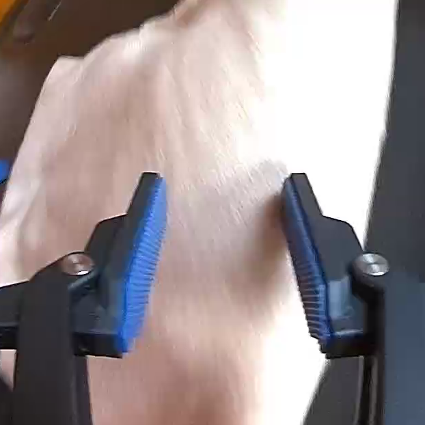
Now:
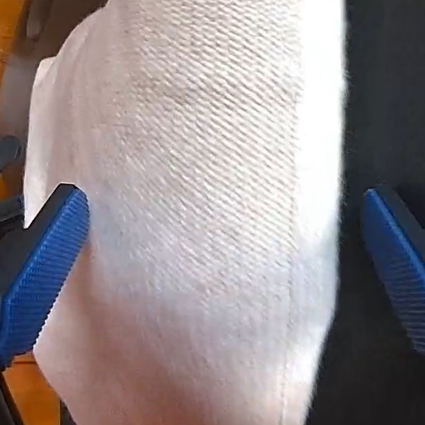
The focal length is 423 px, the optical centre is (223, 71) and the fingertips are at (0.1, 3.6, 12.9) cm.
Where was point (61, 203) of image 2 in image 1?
[153, 191]
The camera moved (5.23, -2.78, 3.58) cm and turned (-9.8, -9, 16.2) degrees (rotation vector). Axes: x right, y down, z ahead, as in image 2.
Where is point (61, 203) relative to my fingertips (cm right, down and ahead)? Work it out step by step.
Same point in image 1: (153, 191)
Lens distortion: noticeable, but triangulation still works here
With the camera's turn undone = (153, 191) rotated by (9.8, 9, -16.2) degrees = (245, 121)
Disparity in x = 245 − 61 = 184 px
Pixels from centre = 245 − 223 = 22 px
Depth = (focal length × move right − pixels from centre × move ahead) / disparity = (423 × 5.23 − 22 × 3.58) / 184 = (2212.29 − 78.76) / 184 = 2133.53 / 184 = 11.6 cm
Right of the camera ≈ -4.9 cm
Down from the camera ≈ 4.0 cm
Offset = (right, down, depth) − fingertips = (-4.9, 4.0, 11.6) − (0.1, 3.6, 12.9) = (-5.0, 0.4, -1.3) cm
If I closed now, would that point be between the fingertips? maybe
